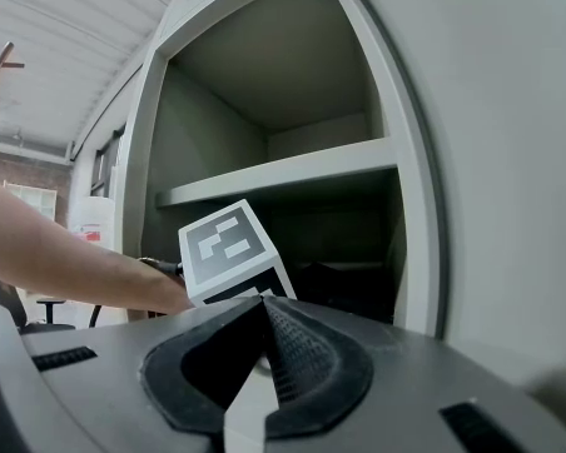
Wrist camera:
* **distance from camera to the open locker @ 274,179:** 15.3 centimeters.
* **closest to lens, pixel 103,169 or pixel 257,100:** Pixel 257,100.
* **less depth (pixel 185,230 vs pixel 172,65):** Pixel 185,230.
